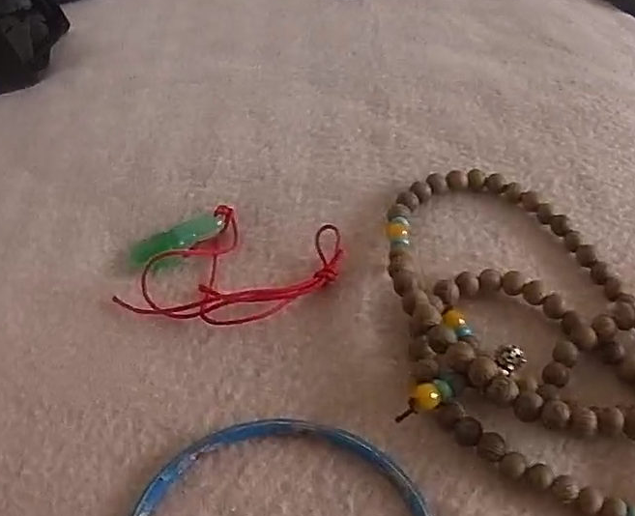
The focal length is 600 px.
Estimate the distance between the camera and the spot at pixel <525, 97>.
9.0 inches from the camera.
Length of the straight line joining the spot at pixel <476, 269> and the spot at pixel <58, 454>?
About 4.8 inches, straight-line.
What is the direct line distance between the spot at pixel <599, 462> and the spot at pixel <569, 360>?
Close to 1.0 inches.
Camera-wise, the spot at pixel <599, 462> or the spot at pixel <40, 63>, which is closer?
The nearer one is the spot at pixel <599, 462>.
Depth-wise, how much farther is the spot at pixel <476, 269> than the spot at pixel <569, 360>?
My estimate is 1.1 inches.
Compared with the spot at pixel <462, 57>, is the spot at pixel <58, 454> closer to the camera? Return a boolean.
True
